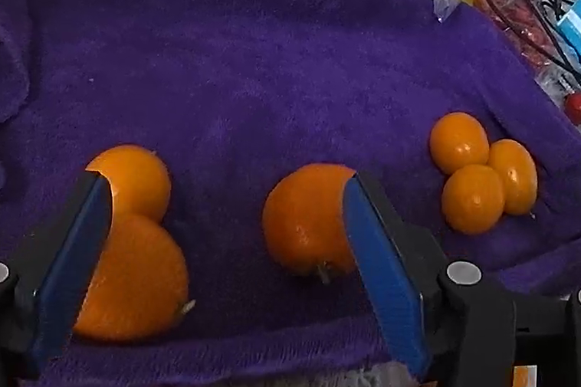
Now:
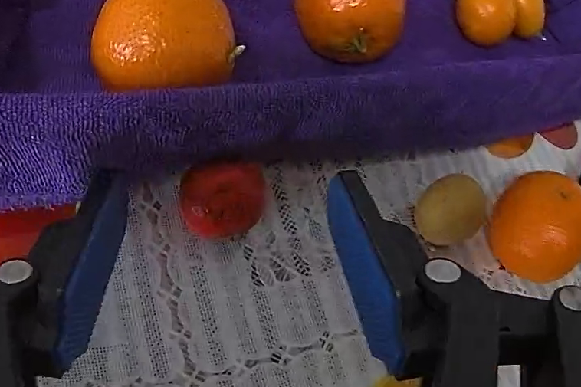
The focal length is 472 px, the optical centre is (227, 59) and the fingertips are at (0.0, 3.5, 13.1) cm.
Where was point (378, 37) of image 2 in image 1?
[342, 266]
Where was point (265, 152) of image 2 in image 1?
[214, 384]
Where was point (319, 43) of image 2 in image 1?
[284, 265]
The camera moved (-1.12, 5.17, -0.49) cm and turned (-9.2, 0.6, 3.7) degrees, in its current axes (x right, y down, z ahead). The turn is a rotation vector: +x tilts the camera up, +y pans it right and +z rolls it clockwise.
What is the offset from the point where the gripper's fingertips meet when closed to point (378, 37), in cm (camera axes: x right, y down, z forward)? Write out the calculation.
Match in image 1: (342, 266)
Lens distortion: too large to triangulate
Depth by eye ≈ 16.3 cm
Right of the camera ≈ 5.4 cm
Down from the camera ≈ -0.8 cm
Offset = (right, down, depth) − fingertips = (5.4, -0.8, 16.3) − (0.0, 3.5, 13.1) = (5.4, -4.3, 3.2) cm
Would closing now pinch that exact spot? no
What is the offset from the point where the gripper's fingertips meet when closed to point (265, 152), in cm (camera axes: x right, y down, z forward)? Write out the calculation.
Match in image 1: (214, 384)
Lens distortion: too large to triangulate
Depth by eye ≈ 13.2 cm
Right of the camera = (x − centre x) × depth / focal length = (265 − 227) × 13.2 / 472 = 1.1 cm
Down from the camera = (y − centre y) × depth / focal length = (152 − 59) × 13.2 / 472 = 2.6 cm
Offset = (right, down, depth) − fingertips = (1.1, 2.6, 13.2) − (0.0, 3.5, 13.1) = (1.1, -0.9, 0.1) cm
Would closing now pinch that exact spot? yes
